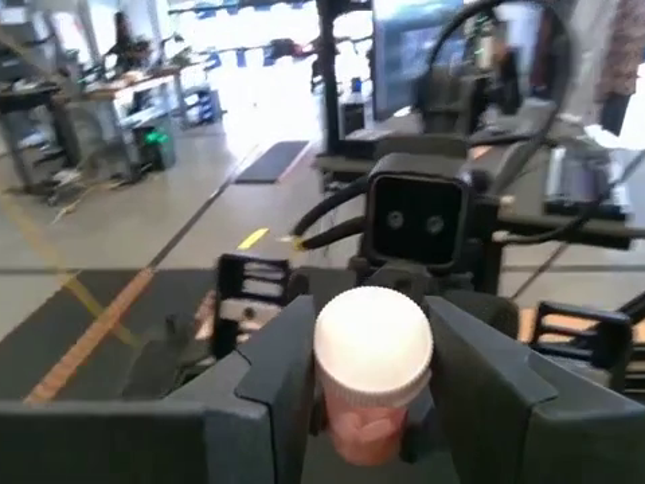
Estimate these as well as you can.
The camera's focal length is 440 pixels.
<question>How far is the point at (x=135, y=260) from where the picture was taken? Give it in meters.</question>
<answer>2.755</answer>
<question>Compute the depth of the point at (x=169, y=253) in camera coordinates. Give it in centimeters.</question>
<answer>279.8</answer>
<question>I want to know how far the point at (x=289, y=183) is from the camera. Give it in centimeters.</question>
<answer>379.2</answer>
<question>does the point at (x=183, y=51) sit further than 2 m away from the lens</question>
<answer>Yep.</answer>
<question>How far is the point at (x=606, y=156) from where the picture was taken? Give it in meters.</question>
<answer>1.119</answer>
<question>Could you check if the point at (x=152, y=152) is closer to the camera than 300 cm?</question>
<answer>Nope.</answer>
